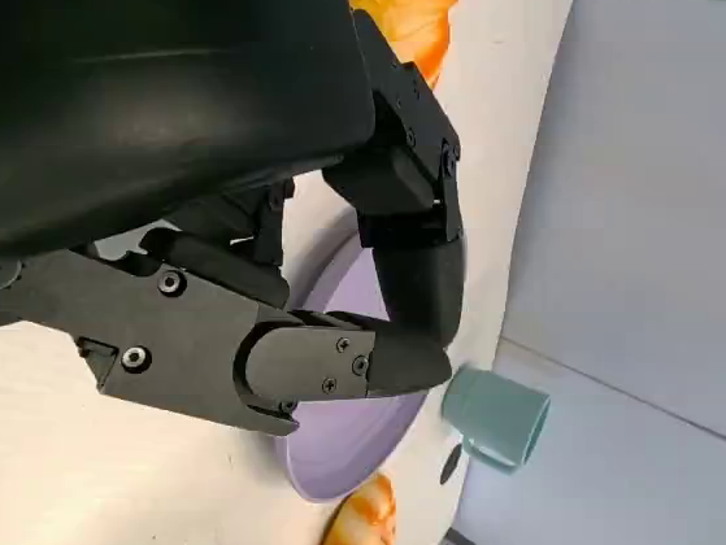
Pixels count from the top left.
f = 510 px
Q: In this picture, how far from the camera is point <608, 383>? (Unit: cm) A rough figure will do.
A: 53 cm
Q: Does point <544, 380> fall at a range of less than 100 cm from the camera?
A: Yes
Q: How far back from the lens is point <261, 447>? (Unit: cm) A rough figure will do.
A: 29 cm
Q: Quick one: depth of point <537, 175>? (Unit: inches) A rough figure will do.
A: 19 in
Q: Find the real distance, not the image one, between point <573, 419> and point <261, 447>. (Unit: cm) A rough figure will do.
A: 42 cm
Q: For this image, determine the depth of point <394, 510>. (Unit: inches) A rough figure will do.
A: 17 in
